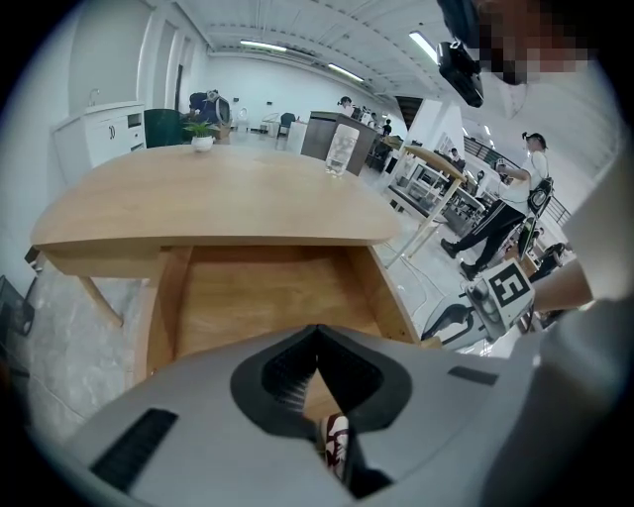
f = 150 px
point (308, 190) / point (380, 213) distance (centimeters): 17.0
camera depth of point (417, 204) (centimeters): 72.4
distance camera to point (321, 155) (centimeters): 131.7
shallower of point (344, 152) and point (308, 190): point (308, 190)
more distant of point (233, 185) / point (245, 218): point (233, 185)
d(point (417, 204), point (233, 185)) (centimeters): 88.4
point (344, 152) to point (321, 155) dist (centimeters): 113.8
